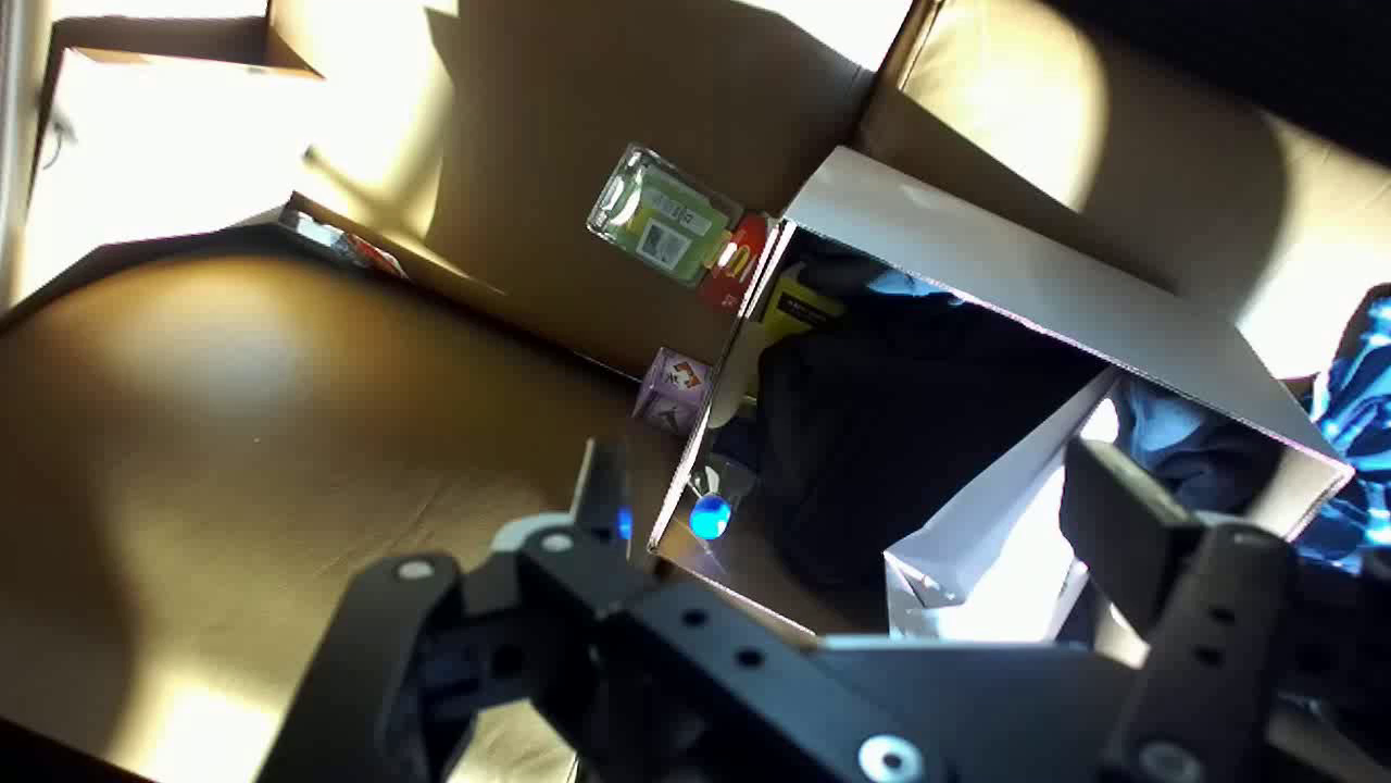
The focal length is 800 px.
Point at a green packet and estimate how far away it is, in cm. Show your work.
Pixel: (664, 213)
Opposite edges: (606, 182), (719, 249)
Apparent span = √((719 − 606)² + (249 − 182)²) = 131 px
Physical span ≈ 12.5 cm
Depth = focal length × physical span ÷ apparent span = 800 × 12.5 ÷ 131 = 76.3 cm
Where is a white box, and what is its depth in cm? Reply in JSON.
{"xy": [977, 235], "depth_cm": 64.9}
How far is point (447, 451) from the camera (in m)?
0.699
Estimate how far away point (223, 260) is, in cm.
78.2
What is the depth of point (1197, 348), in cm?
60.8
